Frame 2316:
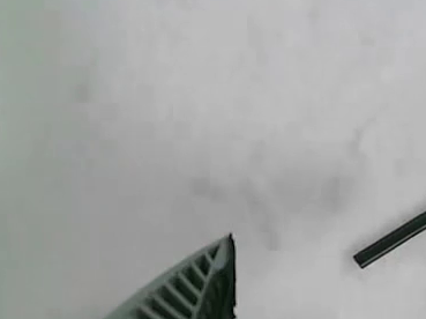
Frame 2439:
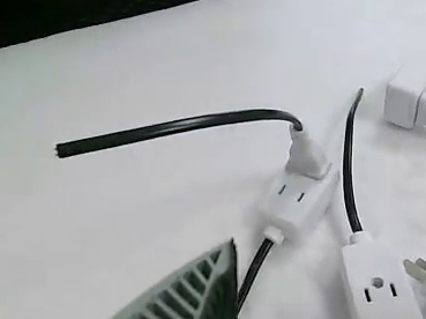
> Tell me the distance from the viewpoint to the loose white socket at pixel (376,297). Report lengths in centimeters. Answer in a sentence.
The camera is 24.5cm from the loose white socket at pixel (376,297).
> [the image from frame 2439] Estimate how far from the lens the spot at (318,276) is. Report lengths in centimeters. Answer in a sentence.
That's 27.6cm.
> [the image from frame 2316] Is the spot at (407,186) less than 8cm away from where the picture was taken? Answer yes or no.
No
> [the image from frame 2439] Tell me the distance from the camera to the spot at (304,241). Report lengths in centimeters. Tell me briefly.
Depth: 29.2cm.
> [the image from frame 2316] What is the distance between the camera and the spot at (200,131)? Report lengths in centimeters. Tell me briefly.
About 17.8cm from the camera.
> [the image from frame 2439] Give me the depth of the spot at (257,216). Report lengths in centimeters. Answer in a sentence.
The spot at (257,216) sits about 31.1cm away.
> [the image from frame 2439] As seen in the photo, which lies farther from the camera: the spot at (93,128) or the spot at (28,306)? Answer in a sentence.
The farther one is the spot at (93,128).
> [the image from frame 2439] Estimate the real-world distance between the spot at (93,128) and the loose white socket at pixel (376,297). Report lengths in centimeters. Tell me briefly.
Around 24.2cm.
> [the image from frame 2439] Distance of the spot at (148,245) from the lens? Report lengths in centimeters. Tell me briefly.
Roughly 31.3cm.
